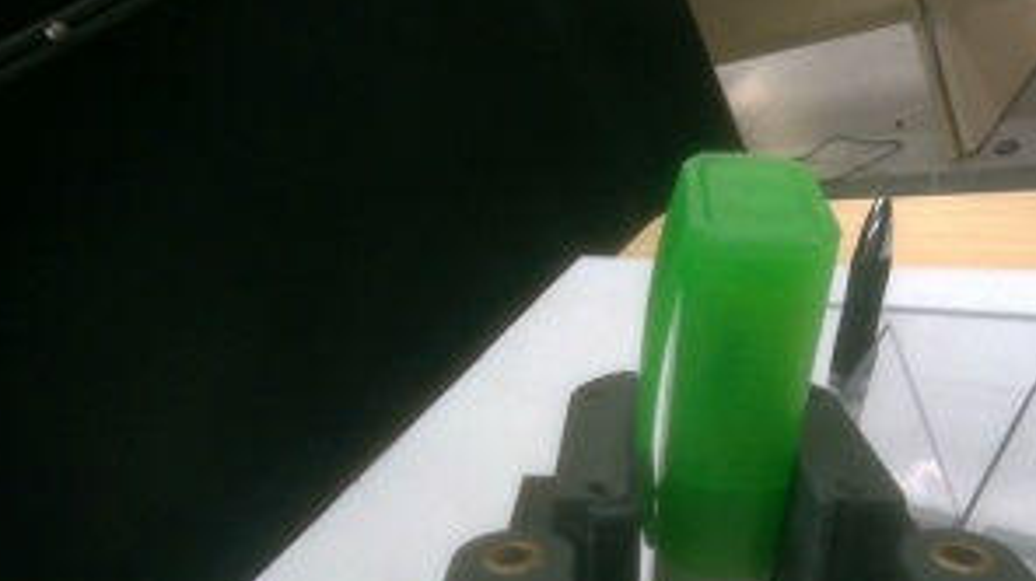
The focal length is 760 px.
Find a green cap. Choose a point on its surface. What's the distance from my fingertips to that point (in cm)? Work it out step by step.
Where the fingertips would meet: at (689, 426), depth ≈ 11.2 cm
Green cap: at (747, 260), depth ≈ 7.1 cm
Ahead = object depth − fingertip depth = 7.1 − 11.2 = -4.1 cm
Right of the fingertips ≈ 0.2 cm
Down from the fingertips ≈ -1.8 cm
Distance = √(ahead² + right² + down²) = √((-4.1)² + 0.2² + (-1.8)²) = 4.5 cm
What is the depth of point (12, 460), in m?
0.98
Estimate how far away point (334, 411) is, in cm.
124.1
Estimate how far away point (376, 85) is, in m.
1.25
